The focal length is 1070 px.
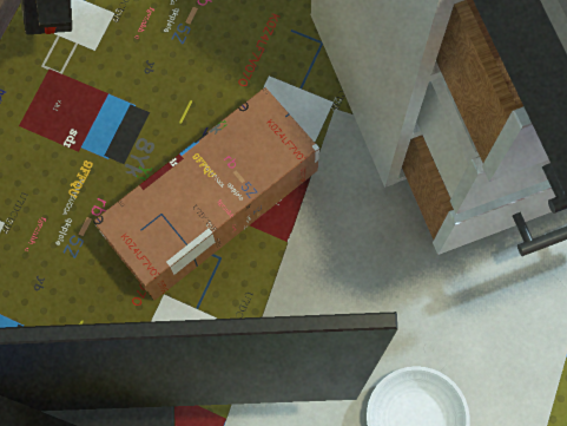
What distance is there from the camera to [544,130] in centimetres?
59.9

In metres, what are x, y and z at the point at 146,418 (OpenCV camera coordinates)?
(-0.120, 0.180, 0.931)

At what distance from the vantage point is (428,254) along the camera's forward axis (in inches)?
38.43

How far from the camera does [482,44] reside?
663mm

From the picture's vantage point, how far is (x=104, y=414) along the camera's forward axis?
932mm

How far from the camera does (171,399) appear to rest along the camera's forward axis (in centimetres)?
74.8

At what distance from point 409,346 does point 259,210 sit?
180 millimetres

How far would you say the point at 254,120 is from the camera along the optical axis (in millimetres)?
941

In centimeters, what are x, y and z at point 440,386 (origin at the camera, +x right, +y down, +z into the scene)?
(13.6, 15.0, 93.4)

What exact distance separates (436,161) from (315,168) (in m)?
0.159

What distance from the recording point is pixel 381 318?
48.8 centimetres

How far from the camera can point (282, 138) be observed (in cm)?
93.7

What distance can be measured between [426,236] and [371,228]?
0.049m

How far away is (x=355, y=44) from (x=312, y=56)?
14.2 cm

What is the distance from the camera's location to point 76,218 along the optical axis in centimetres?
99.0

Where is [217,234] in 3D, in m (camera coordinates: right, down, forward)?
(-0.057, 0.018, 0.930)
